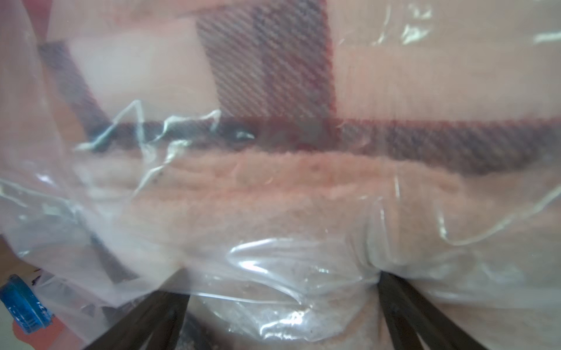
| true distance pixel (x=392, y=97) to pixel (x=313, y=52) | 3.2 cm |
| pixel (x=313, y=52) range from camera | 7.2 cm |
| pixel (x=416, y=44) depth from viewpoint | 6.3 cm |
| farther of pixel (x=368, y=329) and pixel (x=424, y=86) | Pixel (x=368, y=329) |
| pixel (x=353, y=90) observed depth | 7.2 cm |
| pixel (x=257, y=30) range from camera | 7.6 cm |
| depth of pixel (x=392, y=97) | 6.9 cm |
